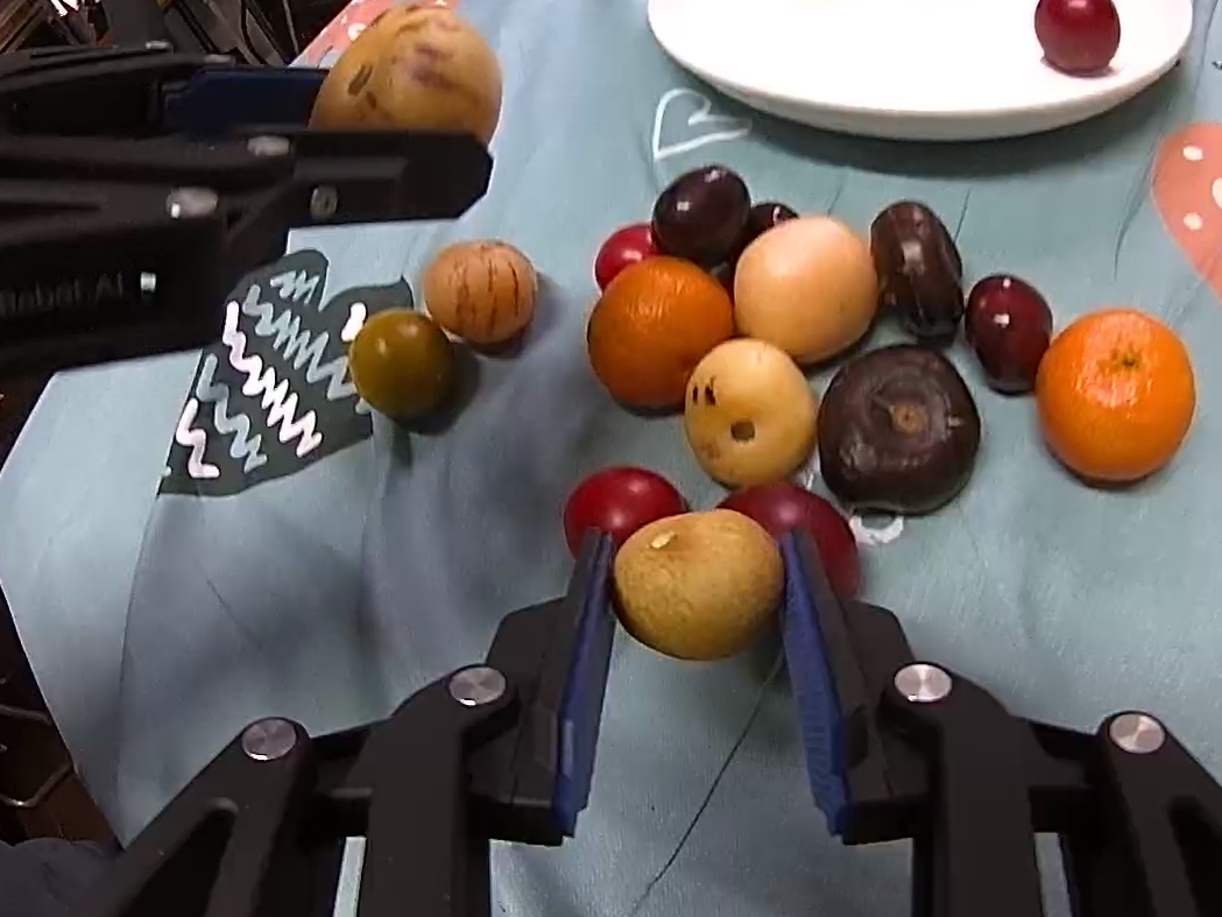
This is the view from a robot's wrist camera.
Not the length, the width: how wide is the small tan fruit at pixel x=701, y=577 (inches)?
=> 1.0 in
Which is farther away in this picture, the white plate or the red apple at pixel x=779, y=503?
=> the white plate
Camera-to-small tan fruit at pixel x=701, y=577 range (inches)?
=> 4.1 in
